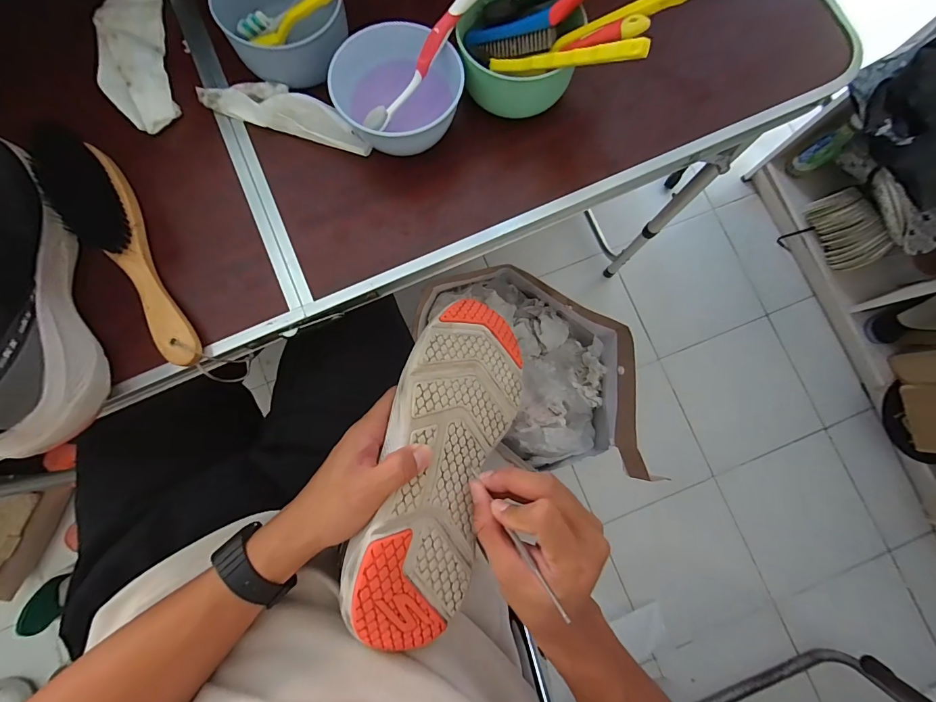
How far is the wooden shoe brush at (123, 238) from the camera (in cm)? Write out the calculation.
Edges: (35, 129), (203, 358)
Actual size across the line of sight ≈ 25.0 cm
Size in the image = √((203 − 35)² + (358 − 129)²) = 284 px
Focal length ≈ 400 px
Distance = focal length × actual size ÷ size in the image = 400 × 25.0 ÷ 284 = 35.2 cm
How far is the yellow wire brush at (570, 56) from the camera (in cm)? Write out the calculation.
Edges: (489, 69), (650, 46)
Actual size across the line of sight ≈ 13.2 cm
Size in the image = √((650 − 489)² + (69 − 46)²) = 163 px
Distance = focal length × actual size ÷ size in the image = 400 × 13.2 ÷ 163 = 32.4 cm
